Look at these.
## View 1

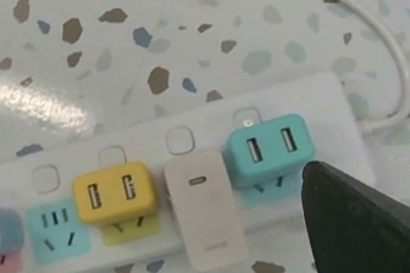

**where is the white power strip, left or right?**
left

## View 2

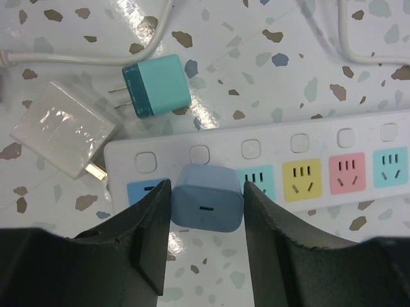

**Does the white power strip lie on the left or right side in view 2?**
right

